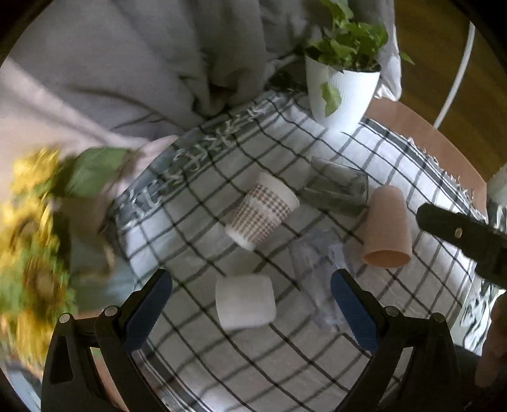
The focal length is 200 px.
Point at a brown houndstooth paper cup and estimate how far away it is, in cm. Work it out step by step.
Pixel: (270, 201)
Opposite edges: (233, 239), (284, 184)
Apparent span = √((284 - 233)² + (239 - 184)²) = 75 px
Actual span ≈ 9.6 cm
Depth = focal length × actual span / apparent span = 200 × 9.6 / 75 = 25.6 cm
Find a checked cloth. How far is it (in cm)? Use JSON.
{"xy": [287, 365], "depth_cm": 20.9}
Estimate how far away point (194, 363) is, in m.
0.22
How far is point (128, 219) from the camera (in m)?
0.33
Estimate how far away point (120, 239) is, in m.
0.33
